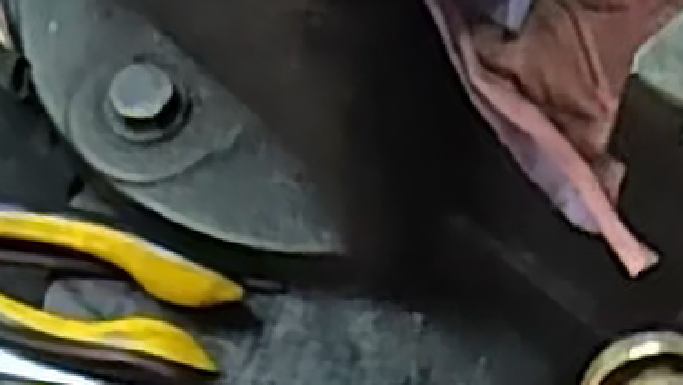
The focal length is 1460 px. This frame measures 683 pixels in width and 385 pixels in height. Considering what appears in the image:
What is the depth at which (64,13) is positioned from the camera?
1.874 ft

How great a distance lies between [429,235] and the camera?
0.510 m

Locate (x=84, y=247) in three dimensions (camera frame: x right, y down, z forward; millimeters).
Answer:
(-94, 20, 530)

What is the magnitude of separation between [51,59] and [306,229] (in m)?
0.122

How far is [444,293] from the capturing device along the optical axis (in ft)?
1.754

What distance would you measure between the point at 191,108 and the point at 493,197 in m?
0.126

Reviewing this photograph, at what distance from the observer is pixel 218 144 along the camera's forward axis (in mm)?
540

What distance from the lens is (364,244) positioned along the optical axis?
51.2cm

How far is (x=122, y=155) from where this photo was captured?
537 millimetres

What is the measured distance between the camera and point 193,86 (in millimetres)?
548

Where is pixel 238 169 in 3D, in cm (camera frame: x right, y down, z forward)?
(-3.8, -0.8, 53.8)

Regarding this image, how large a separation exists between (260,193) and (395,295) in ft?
0.205

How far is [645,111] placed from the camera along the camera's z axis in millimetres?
273

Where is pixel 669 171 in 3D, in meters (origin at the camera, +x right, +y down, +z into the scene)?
(0.063, -0.004, 0.282)

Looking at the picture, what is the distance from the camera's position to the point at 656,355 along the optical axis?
175 mm
